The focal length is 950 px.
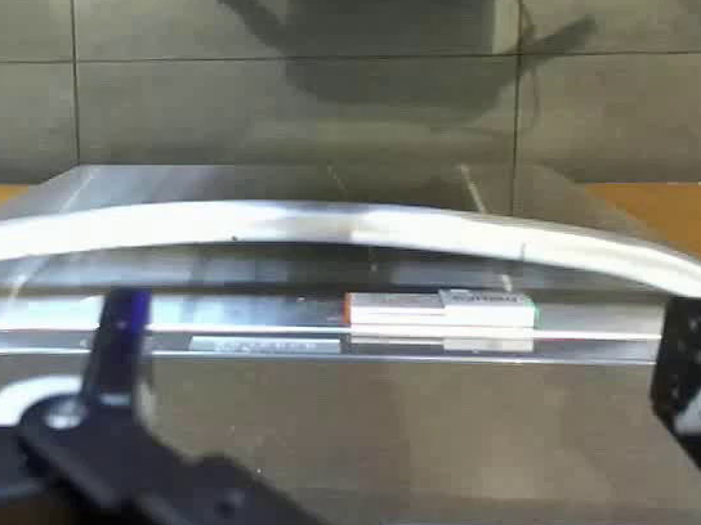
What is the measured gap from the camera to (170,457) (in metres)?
0.103

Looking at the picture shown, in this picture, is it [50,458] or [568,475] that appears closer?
[50,458]

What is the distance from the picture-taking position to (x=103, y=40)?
4.110 feet

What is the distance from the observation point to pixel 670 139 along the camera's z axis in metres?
1.299

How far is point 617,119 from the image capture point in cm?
129.2

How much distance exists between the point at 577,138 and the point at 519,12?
0.605 feet

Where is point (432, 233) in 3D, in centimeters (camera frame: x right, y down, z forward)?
(4.6, -1.7, 55.3)

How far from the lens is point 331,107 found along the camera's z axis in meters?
1.280

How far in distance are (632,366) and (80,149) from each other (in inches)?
38.55

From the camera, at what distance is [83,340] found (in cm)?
49.2

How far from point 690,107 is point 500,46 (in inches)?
10.14

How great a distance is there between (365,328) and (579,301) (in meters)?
0.126

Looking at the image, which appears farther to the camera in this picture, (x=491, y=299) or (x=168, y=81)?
(x=168, y=81)

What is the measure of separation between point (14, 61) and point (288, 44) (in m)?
0.380

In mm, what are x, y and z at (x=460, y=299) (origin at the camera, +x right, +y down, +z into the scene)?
(60, 20, 540)

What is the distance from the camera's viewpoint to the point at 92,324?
0.514m

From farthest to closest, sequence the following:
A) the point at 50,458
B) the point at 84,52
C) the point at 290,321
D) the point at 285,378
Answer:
the point at 84,52 > the point at 290,321 > the point at 285,378 > the point at 50,458

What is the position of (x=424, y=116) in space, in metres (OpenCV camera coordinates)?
(0.097, -0.197, 1.286)

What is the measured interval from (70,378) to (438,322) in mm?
199

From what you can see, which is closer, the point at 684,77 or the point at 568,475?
the point at 568,475

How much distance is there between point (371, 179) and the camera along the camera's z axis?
1.089 metres

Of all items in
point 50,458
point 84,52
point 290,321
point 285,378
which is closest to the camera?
point 50,458

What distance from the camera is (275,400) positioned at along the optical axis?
48.4cm
